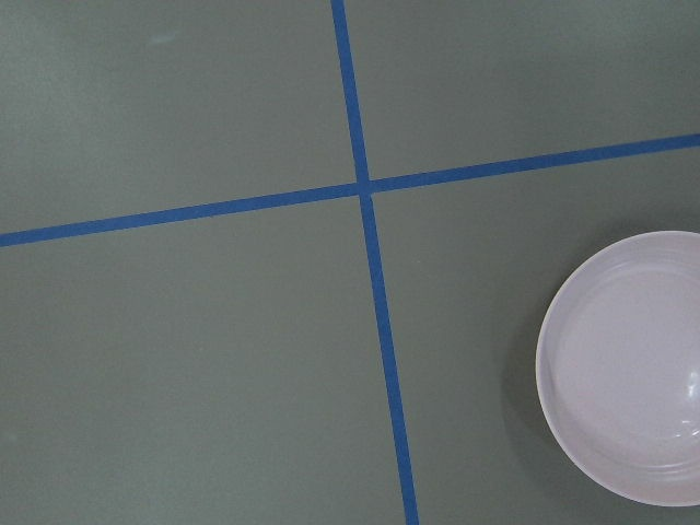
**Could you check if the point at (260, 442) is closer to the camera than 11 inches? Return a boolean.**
False

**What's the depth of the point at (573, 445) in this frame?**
Seen from the camera, the point at (573, 445) lies at a depth of 14.8 inches.

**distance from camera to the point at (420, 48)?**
The point at (420, 48) lies at roughly 16.1 inches from the camera.

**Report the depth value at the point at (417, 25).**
The z-distance from the camera to the point at (417, 25) is 16.1 inches.

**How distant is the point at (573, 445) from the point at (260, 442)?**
The Euclidean distance from the point at (260, 442) to the point at (573, 445) measures 9.4 inches.

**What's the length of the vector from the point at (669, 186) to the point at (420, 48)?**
The point at (669, 186) and the point at (420, 48) sit about 8.9 inches from each other.

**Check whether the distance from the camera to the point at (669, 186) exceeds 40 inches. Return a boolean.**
False

